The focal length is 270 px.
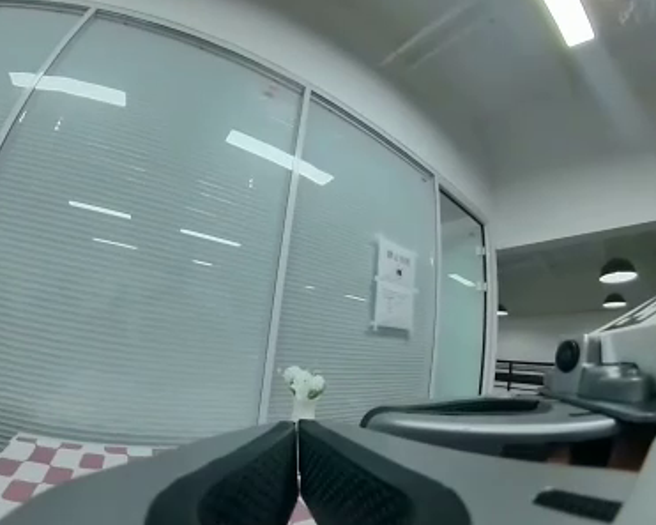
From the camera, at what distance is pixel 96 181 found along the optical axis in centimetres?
64.1

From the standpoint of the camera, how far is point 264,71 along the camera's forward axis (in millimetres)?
1120

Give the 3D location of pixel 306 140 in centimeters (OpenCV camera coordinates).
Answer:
(-8.9, -57.1, 119.0)

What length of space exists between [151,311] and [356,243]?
0.915m

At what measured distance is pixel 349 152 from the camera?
4.421ft

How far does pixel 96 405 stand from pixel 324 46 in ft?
6.778

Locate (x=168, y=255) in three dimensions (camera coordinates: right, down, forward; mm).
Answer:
(-506, -30, 757)

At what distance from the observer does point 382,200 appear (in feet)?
4.729

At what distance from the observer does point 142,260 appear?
0.703 metres

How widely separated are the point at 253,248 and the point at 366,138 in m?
0.972

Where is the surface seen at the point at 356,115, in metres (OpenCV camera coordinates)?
(0.170, -0.814, 1.402)

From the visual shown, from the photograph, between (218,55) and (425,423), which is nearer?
(425,423)

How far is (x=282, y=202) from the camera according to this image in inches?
41.48

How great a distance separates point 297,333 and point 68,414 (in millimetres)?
833

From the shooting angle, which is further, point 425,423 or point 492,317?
point 492,317

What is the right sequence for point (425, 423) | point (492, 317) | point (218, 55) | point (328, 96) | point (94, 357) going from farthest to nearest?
point (492, 317) > point (328, 96) > point (218, 55) > point (94, 357) > point (425, 423)

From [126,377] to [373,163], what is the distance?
149.7 cm

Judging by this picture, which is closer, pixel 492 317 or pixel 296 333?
pixel 296 333

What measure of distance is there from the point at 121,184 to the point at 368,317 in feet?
3.735

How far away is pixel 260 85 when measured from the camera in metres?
1.097

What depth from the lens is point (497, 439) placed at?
7.9 centimetres

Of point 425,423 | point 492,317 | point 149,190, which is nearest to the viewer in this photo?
point 425,423

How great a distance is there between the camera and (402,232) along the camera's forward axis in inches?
59.04
